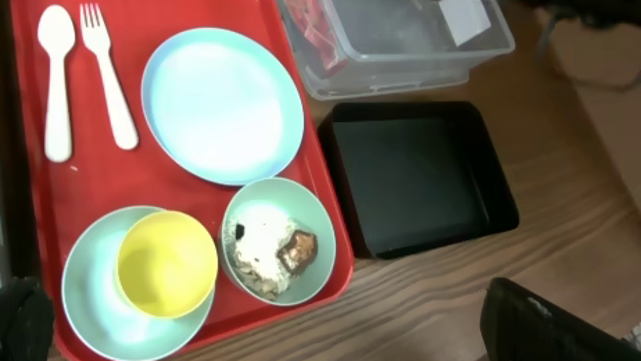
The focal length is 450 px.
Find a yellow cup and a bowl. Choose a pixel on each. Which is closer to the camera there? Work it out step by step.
Yellow cup: at (165, 267), depth: about 34.0 cm
Bowl: at (274, 197), depth: about 47.0 cm
Comparison: 34.0 < 47.0
Closer to the camera: yellow cup
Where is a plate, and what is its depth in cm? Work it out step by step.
Location: (221, 97)
Opposite edges: (161, 45), (283, 168)
Span in pixels = sqrt((283 - 161)^2 + (168 - 45)^2) = 173 px
Real span: about 18.5 cm
Depth = focal length * real span / span in pixels = 450 * 18.5 / 173 = 48.1 cm
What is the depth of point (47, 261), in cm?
36.0
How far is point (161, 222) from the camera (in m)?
0.341
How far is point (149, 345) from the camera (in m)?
0.350
